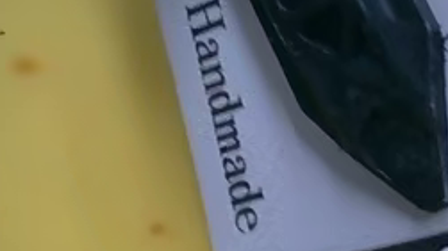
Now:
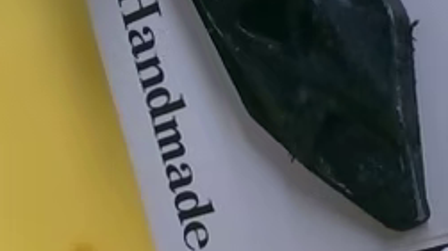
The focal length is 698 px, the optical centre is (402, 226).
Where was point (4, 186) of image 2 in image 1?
[90, 171]
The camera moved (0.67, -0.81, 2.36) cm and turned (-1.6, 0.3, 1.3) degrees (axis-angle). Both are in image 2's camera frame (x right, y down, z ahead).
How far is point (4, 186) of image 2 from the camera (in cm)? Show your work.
Match in image 1: (90, 171)
Lens distortion: too large to triangulate
Estimated depth ≈ 14.9 cm
